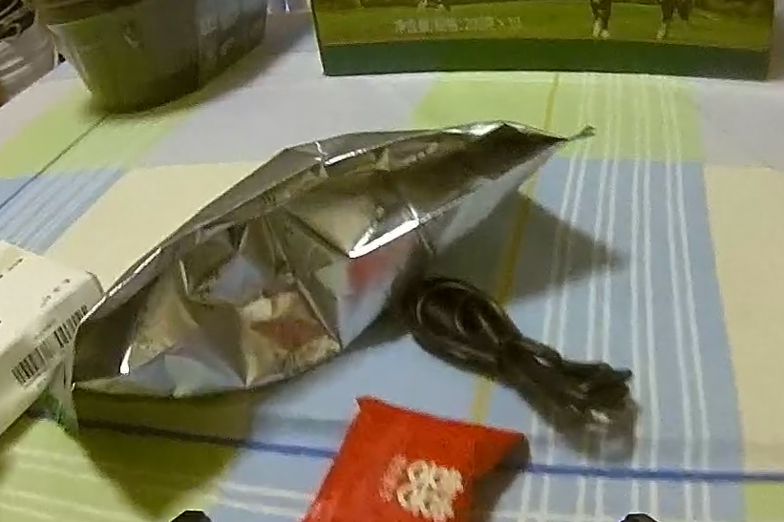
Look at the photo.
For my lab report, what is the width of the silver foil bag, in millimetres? 59 millimeters
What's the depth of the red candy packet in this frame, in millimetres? 163 millimeters
